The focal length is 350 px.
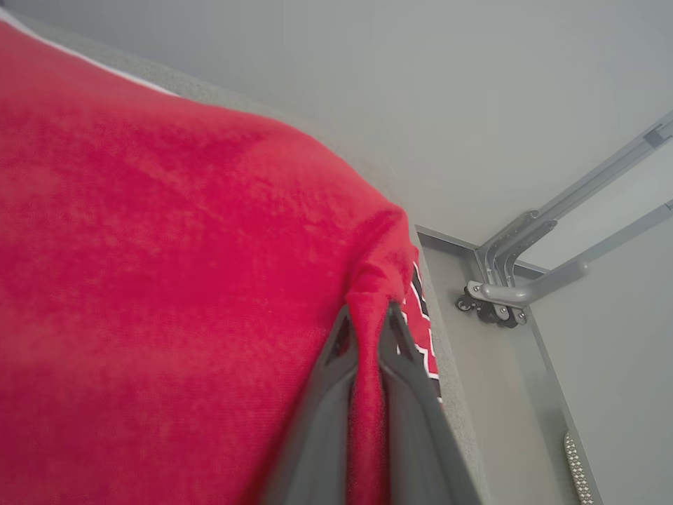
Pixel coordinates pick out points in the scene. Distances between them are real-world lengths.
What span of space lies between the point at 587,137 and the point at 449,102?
11.40 inches

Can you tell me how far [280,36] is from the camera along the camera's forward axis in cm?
48.1

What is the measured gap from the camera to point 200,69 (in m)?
0.511

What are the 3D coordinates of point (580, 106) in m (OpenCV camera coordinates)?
(0.415, -0.251, 0.572)

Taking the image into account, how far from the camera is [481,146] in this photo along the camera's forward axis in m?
0.635

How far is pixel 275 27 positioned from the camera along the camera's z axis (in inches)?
18.58

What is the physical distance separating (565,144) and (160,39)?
2.224ft

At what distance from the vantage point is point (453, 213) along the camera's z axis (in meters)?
0.766

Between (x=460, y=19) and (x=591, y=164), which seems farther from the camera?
(x=591, y=164)

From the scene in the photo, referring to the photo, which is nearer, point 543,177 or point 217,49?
point 217,49

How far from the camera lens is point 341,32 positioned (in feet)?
1.576

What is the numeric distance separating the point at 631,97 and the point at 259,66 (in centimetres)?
60.5

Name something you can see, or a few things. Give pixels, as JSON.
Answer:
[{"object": "red garment", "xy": [125, 246]}]

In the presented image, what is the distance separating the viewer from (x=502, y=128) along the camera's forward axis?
60.6 cm

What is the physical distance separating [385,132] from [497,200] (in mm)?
314

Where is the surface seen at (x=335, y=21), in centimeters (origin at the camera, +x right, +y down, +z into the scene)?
(-0.1, -29.8, 46.8)

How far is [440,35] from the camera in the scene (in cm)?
48.5

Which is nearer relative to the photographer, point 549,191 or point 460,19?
point 460,19
